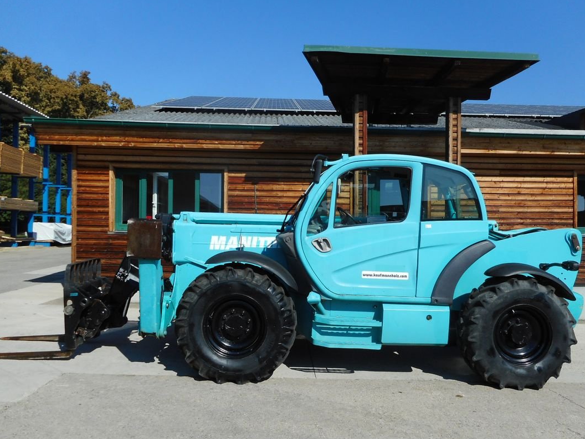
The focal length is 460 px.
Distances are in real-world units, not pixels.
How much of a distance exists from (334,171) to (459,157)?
4.32 m

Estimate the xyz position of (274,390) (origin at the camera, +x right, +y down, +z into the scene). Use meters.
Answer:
(-0.18, 1.72, 4.58)

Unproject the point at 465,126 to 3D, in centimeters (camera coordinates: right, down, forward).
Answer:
(423, -227, 1114)

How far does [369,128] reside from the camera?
8951 millimetres

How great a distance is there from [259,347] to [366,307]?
3.97 ft

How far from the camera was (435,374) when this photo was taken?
5183 millimetres

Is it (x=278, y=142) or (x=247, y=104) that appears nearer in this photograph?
(x=278, y=142)

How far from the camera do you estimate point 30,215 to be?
28971 mm

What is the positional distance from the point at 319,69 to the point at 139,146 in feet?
12.9

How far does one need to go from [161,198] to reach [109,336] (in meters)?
3.78

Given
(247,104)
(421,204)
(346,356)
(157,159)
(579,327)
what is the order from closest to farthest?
1. (421,204)
2. (346,356)
3. (579,327)
4. (157,159)
5. (247,104)

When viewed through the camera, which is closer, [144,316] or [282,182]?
[144,316]

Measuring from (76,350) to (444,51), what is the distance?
702cm

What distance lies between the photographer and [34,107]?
35543 millimetres

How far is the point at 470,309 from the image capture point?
465cm

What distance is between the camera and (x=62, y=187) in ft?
103

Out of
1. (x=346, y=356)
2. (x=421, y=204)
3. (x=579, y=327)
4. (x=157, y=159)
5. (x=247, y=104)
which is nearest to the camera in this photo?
(x=421, y=204)

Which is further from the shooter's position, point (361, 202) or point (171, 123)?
point (171, 123)

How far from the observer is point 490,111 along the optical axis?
13.6 m

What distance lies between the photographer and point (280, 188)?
958cm

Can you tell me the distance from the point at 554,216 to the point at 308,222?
7.24 metres

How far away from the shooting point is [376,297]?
15.7 feet

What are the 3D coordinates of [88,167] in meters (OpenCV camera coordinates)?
(-4.21, -1.08, 9.61)
